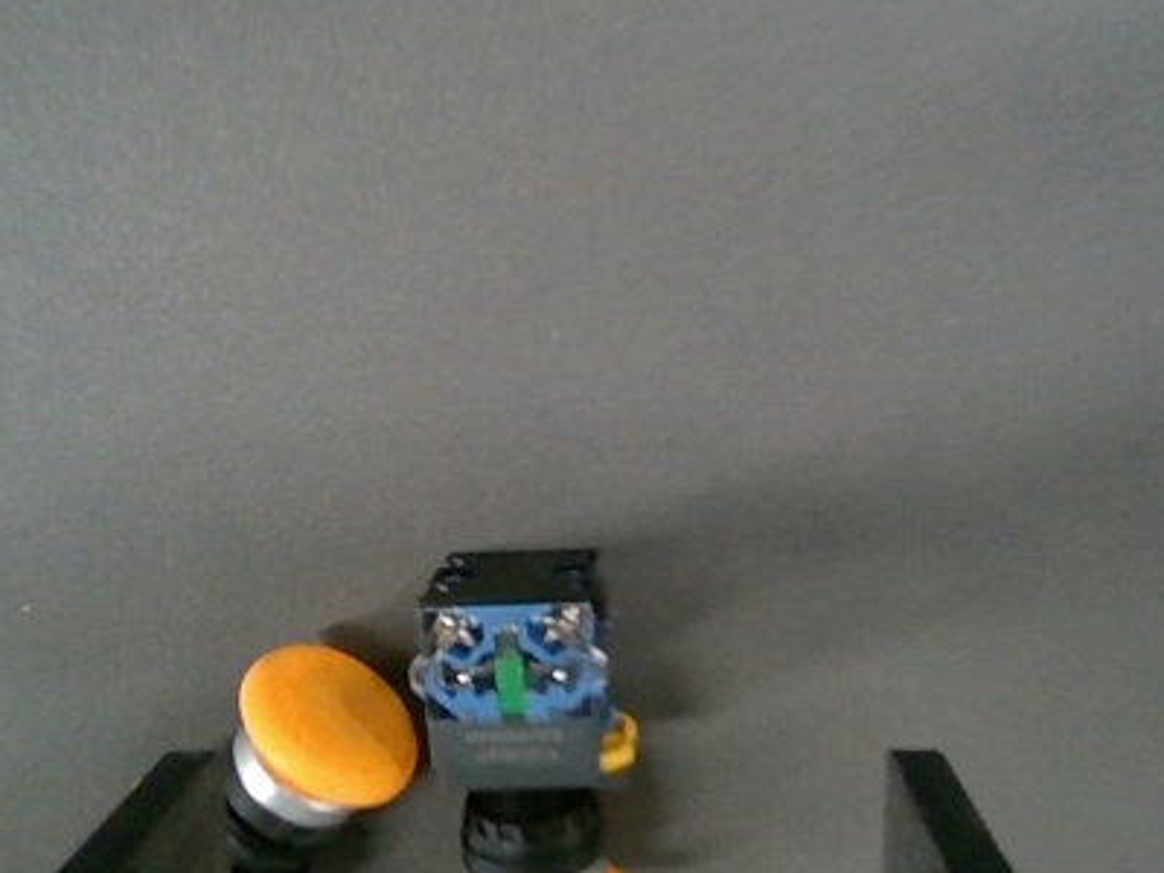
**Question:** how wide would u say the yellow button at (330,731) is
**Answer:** 39 millimeters

